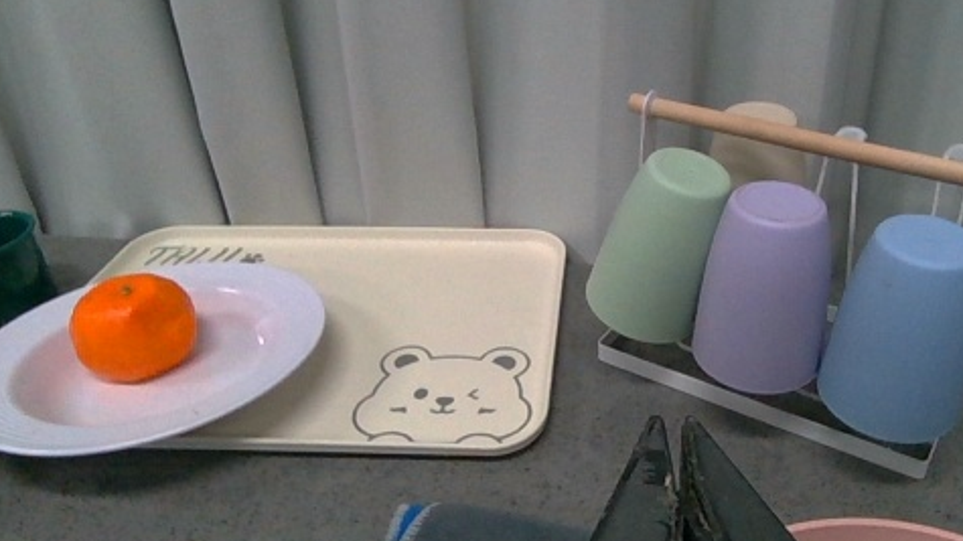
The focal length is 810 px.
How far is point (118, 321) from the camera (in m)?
0.512
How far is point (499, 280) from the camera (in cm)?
66.6
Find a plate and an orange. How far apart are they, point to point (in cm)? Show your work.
Plate: at (23, 398), depth ≈ 50.5 cm
Orange: at (134, 319), depth ≈ 51.6 cm
Difference in the image plane ≈ 8.2 cm
Depth difference = 51.6 - 50.5 = 1.1 cm
Straight-line distance = √(difference in the image plane² + depth difference²) = √(8.2² + 1.1²) = 8.3 cm
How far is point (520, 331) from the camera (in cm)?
60.2
